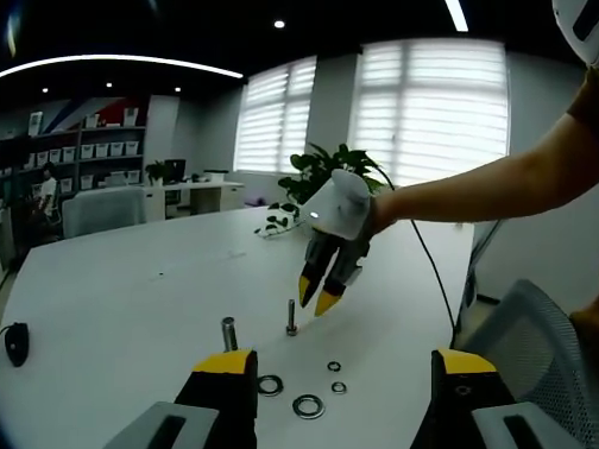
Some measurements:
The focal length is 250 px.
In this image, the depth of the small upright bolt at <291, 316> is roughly 35.8 cm.
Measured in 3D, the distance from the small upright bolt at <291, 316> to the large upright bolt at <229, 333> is 10.9 cm.
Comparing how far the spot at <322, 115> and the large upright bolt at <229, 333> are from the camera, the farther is the spot at <322, 115>.
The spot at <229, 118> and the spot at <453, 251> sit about 398.6 cm from each other.
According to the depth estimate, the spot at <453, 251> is 89.3 cm from the camera.
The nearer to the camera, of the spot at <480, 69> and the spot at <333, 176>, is the spot at <333, 176>.
